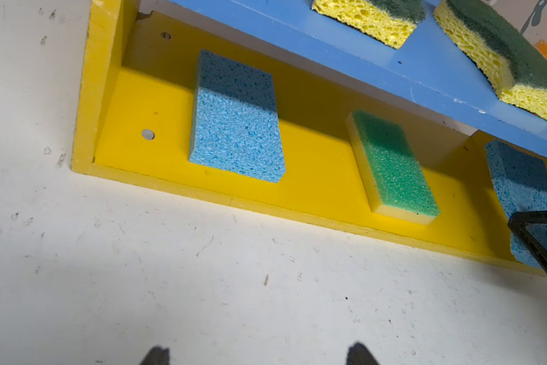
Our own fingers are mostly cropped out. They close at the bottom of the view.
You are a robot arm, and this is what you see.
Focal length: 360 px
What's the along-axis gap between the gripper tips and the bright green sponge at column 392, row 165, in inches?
9.6 in.

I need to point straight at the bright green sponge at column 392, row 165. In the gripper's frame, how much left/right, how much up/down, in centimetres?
Right 13.8 cm, down 7.6 cm.

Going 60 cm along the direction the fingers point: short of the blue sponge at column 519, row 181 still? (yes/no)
No.

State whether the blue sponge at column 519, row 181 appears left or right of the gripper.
Right.

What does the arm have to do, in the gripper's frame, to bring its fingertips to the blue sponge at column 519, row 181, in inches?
Right 10.9 in, down 3.9 in, forward 10.0 in.

